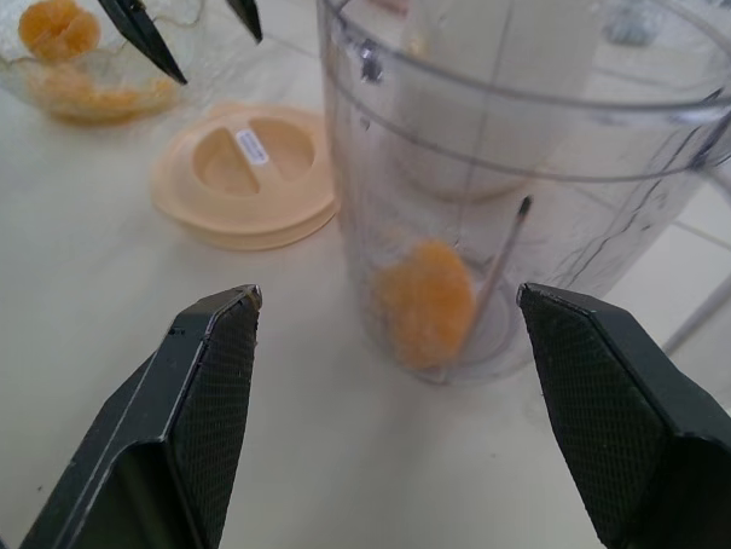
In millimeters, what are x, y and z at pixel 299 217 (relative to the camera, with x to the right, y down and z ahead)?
(-38, -33, 276)

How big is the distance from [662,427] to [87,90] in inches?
15.16

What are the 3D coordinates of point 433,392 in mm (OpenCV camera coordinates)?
(31, 53, 217)

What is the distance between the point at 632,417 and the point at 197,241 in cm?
25.5

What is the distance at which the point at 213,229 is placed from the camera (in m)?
0.269

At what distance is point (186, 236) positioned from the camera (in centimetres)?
27.9

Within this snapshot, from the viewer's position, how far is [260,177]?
11.06 inches

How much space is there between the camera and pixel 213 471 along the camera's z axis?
6.8cm

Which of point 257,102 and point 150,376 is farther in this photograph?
point 257,102

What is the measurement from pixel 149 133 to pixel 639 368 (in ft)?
1.167

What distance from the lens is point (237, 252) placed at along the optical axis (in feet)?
0.895

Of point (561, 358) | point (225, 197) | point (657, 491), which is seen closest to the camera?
point (657, 491)

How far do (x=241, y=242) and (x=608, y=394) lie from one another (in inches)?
9.36

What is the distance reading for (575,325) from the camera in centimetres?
7.8

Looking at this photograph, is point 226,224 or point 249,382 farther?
point 226,224

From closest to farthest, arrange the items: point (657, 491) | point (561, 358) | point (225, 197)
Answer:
point (657, 491) < point (561, 358) < point (225, 197)

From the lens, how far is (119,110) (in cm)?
34.5

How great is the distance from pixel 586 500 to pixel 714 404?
0.025m

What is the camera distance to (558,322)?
0.277 ft

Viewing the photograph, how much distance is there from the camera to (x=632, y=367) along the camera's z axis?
65mm

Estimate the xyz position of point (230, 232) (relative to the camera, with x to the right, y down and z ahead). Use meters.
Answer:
(-0.077, -0.024, 0.270)

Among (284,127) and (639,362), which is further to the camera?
(284,127)
